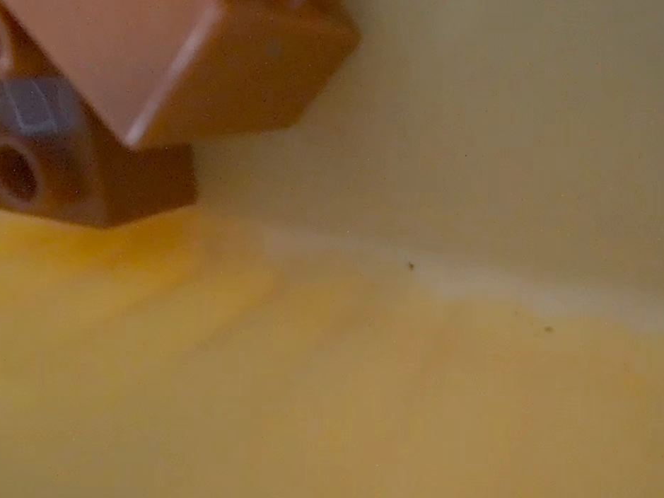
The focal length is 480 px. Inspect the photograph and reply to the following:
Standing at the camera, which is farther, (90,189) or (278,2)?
(90,189)

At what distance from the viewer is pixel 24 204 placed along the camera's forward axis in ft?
0.272

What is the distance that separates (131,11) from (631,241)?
65 millimetres

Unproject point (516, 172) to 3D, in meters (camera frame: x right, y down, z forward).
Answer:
(0.028, -0.011, 0.068)

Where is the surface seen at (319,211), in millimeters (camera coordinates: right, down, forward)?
(-1, -5, 85)

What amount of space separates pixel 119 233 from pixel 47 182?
0.061 ft

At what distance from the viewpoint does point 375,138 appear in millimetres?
78

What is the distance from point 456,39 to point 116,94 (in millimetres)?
42

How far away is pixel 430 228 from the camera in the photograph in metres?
0.077

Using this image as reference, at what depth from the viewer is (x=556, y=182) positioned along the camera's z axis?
0.217ft

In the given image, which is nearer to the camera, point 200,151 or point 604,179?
point 604,179

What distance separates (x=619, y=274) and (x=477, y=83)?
34mm

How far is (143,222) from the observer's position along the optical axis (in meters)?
0.098

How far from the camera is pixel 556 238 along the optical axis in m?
0.068

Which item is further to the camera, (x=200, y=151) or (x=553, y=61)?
(x=200, y=151)

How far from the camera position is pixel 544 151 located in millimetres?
66

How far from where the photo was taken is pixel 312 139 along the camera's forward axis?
0.271 feet

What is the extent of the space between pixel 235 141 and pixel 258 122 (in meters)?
0.015

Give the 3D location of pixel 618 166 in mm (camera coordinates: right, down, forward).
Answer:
(40, -11, 61)

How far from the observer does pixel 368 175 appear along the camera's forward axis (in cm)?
8.0
